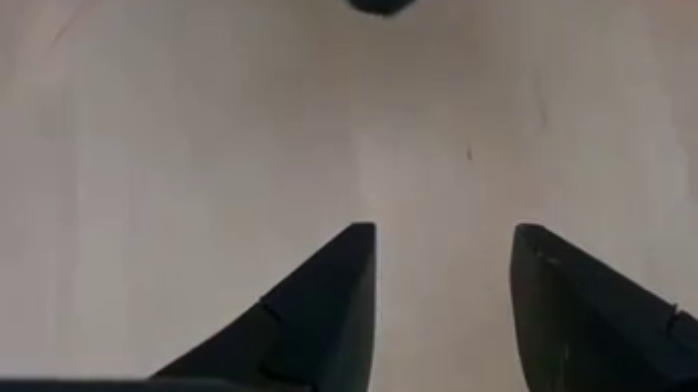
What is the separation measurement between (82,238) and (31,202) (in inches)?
0.91

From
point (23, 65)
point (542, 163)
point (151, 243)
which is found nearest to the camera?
point (542, 163)

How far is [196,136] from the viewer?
214 mm

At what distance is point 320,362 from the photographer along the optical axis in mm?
65

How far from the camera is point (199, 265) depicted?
0.205m

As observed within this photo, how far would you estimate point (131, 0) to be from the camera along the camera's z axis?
0.229 metres

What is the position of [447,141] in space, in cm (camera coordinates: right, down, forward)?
(3.0, -1.7, 19.7)

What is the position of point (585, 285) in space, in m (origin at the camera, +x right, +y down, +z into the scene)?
(0.028, 0.011, 0.078)

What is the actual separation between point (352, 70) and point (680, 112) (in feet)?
0.325

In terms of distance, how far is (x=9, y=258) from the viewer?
21.9 cm

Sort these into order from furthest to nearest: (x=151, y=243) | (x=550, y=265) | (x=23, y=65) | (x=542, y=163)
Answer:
(x=23, y=65)
(x=151, y=243)
(x=542, y=163)
(x=550, y=265)

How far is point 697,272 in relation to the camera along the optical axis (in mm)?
176

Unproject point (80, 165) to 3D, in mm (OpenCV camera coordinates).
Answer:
(-87, -10, 220)

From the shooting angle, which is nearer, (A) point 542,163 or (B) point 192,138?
(A) point 542,163

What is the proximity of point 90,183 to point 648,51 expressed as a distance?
179 mm

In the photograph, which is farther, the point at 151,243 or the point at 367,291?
the point at 151,243

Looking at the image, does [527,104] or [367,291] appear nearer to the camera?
[367,291]

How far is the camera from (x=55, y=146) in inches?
8.79

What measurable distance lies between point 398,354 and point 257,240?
0.176 ft

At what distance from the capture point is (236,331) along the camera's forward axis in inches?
2.77

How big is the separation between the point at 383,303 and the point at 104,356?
86mm

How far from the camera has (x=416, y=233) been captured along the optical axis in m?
0.194

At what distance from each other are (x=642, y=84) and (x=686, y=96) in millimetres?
13
